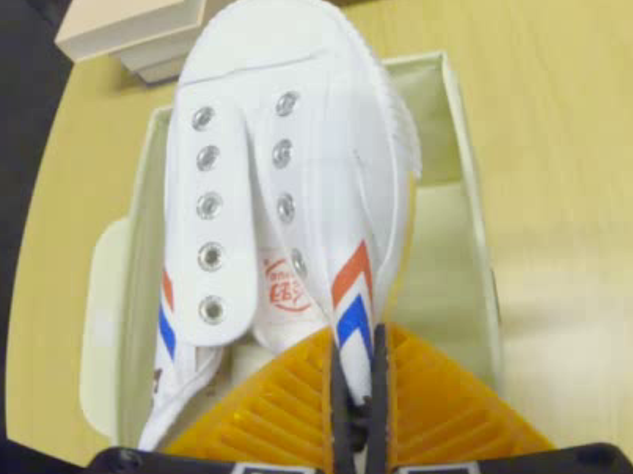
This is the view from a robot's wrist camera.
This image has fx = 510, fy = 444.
1. Can you see whether the spot at pixel (481, 405) or the white shoe at (275, 171) is farther from the camera?
a. the spot at pixel (481, 405)
b. the white shoe at (275, 171)
b
2. how far away is the spot at pixel (25, 32) from the white shoe at (275, 171)
a. 451 mm
b. 1019 mm
c. 678 mm
b
3. The spot at pixel (25, 32) is how far from the camera?
a. 3593 mm
b. 410 mm
c. 845 mm
d. 1743 mm
c
